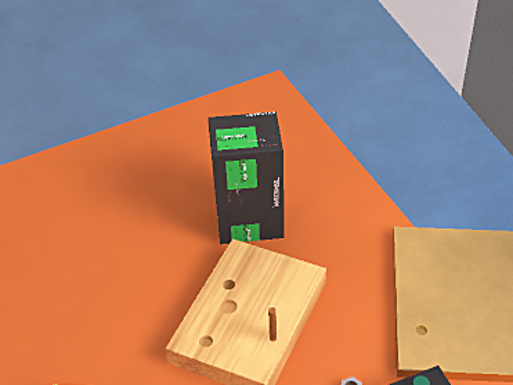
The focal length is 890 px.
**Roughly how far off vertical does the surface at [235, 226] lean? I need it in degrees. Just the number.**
0

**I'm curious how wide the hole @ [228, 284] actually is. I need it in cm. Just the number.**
0.9

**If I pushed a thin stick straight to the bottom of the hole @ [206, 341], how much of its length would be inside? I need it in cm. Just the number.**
0.4

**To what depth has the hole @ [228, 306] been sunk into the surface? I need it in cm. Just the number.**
0.4

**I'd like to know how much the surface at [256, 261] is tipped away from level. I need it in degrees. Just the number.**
0

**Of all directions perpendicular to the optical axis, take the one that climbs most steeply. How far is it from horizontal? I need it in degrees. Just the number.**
44

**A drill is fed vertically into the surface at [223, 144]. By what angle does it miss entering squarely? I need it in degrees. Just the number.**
0

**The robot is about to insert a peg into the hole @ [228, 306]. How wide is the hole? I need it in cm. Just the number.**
1.1

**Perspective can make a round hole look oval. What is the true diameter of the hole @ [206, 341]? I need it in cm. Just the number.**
0.9

